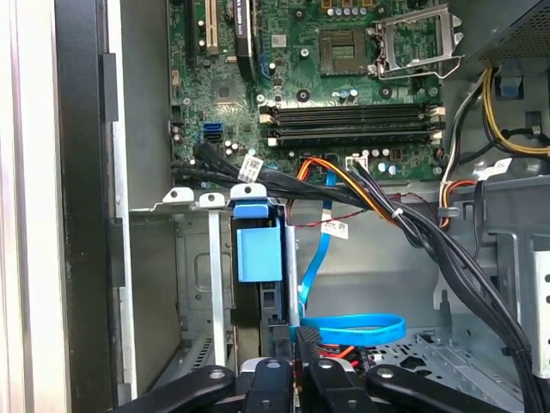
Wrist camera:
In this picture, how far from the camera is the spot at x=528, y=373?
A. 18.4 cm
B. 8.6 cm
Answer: A
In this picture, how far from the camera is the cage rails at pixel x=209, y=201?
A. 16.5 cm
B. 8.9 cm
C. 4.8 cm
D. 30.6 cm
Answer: A
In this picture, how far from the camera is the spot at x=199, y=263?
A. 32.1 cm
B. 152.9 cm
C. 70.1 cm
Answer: A
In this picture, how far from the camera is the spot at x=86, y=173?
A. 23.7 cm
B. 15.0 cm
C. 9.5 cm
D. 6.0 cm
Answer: B
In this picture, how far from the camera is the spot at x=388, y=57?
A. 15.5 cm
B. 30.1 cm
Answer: B
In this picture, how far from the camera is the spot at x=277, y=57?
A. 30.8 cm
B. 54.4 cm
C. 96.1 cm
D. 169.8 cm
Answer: A
